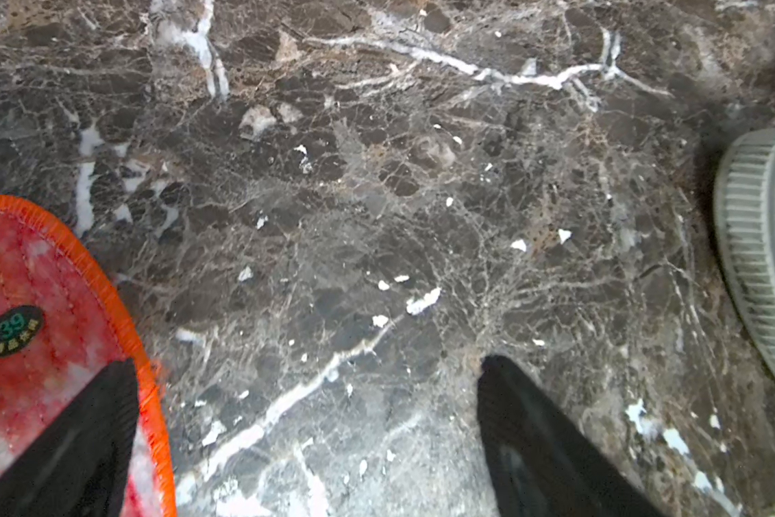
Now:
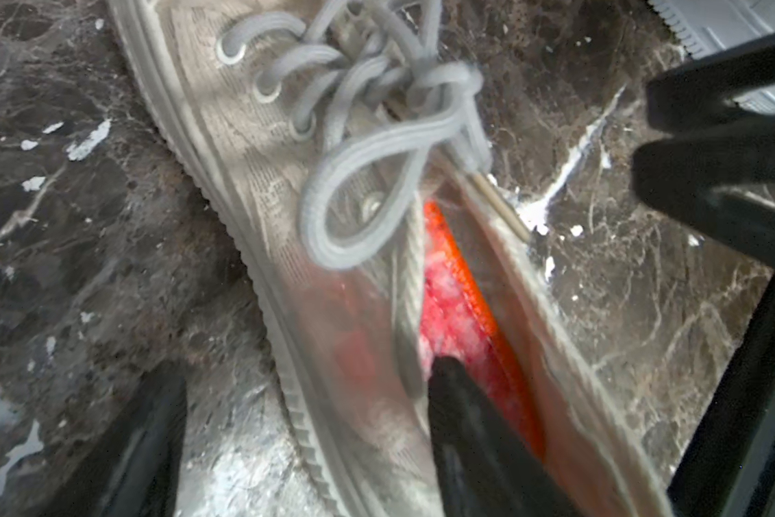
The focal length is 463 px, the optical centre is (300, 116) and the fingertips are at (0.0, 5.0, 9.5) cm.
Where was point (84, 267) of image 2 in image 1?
[397, 411]
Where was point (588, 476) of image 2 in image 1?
out of view
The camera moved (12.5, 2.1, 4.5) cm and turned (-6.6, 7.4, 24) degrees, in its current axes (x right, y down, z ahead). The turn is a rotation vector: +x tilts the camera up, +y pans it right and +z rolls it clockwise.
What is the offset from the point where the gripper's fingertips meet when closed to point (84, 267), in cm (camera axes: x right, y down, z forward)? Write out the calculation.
Match in image 1: (397, 411)
Lens distortion: small
With the camera's turn undone = (397, 411) rotated by (6.6, -7.4, -24) degrees = (425, 288)
Disparity in x = 425 − 84 = 341 px
Pixels from centre = 425 − 300 = 125 px
Depth = (focal length × move right − pixels from centre × move ahead) ÷ disparity = (463 × 12.5 − 125 × 4.5) ÷ 341 = (5787.5 − 562.5) ÷ 341 = 5225 ÷ 341 = 15.3 cm
Right of the camera ≈ -7.1 cm
Down from the camera ≈ 4.7 cm
Offset = (right, down, depth) − fingertips = (-7.1, 4.7, 15.3) − (0.0, 5.0, 9.5) = (-7.1, -0.3, 5.8) cm
Is that point where the fingertips would close? no
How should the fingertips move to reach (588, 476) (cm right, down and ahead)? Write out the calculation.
Match in image 1: out of view, so can't triangulate
Depth ≈ 11.3 cm
Right of the camera ≈ 7.1 cm
Down from the camera ≈ 8.3 cm
Offset = (right, down, depth) − fingertips = (7.1, 8.3, 11.3) − (0.0, 5.0, 9.5) = (7.1, 3.3, 1.8) cm
Is that point where the fingertips would close? no
